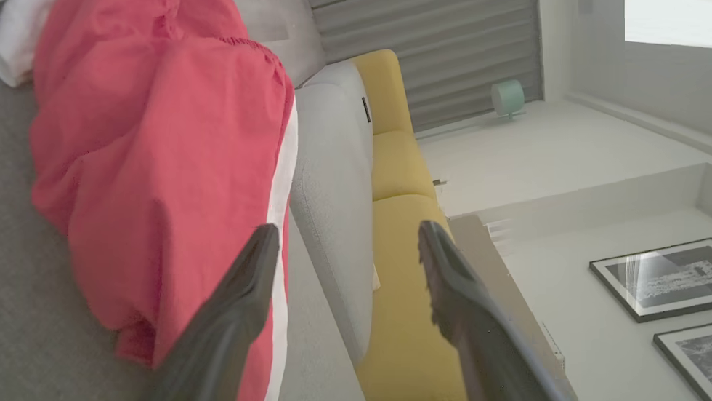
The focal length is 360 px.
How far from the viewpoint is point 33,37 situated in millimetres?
136

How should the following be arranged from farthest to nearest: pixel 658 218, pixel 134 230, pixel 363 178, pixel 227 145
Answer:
pixel 658 218 → pixel 363 178 → pixel 227 145 → pixel 134 230

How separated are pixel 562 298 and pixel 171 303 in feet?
6.593

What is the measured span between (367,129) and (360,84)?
0.501 meters

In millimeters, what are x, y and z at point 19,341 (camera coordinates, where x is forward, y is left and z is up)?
(118, 120, -50)

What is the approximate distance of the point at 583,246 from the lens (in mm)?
2050

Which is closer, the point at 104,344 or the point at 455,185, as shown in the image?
the point at 104,344

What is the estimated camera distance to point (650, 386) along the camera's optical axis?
4.214 ft

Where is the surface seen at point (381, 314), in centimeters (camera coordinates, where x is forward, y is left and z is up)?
(110.7, -7.8, -35.6)

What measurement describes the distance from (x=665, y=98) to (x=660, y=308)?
179.9cm

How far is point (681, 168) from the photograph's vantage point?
1.987 metres

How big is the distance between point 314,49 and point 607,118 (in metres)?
2.493

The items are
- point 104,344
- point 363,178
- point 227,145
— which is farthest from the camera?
point 363,178

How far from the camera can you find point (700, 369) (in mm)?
1254

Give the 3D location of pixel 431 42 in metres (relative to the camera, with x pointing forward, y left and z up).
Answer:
(3.558, -0.755, 1.572)

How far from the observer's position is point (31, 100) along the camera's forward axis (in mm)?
140

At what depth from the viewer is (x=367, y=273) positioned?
1069 millimetres

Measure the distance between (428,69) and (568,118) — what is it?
1390 millimetres

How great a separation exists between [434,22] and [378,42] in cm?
56.7

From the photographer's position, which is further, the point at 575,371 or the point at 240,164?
the point at 575,371

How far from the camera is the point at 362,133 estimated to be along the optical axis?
1780 millimetres

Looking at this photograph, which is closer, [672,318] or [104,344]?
[104,344]

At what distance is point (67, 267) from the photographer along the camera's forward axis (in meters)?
0.141
